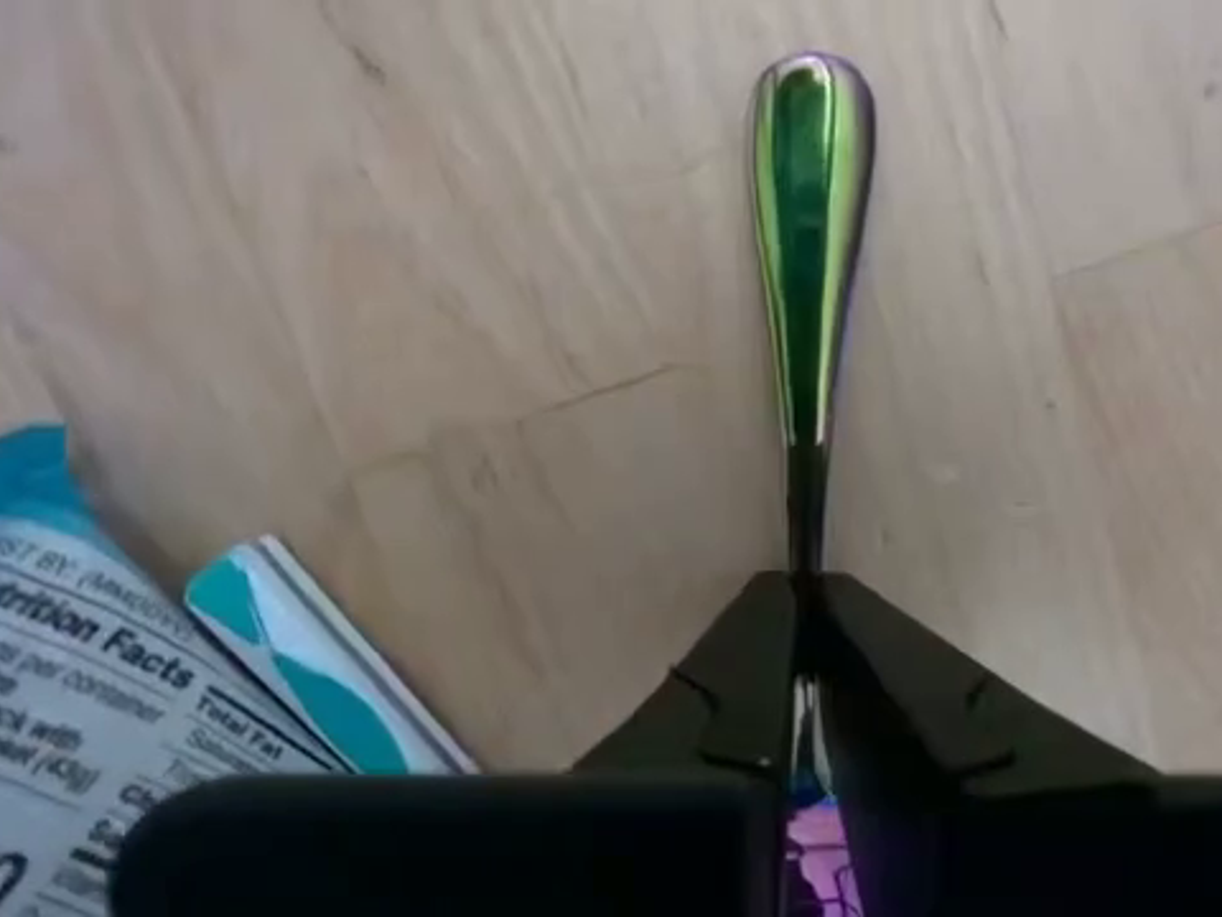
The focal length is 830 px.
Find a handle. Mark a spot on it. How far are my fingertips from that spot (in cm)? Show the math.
Where the fingertips would meet: at (799, 603), depth: about 10.9 cm
Handle: at (813, 100), depth: about 9.3 cm
Forward = object depth - fingertip depth = 9.3 - 10.9 = -1.6 cm
Right of the fingertips: about 0.0 cm
Down from the fingertips: about -5.9 cm
Total distance = sqrt(forward^2 + right^2 + down^2) = sqrt((-1.6)^2 + 0.0^2 + (-5.9)^2) = 6.1 cm
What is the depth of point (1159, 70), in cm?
9.2
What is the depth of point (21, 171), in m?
0.103
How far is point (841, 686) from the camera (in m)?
0.087
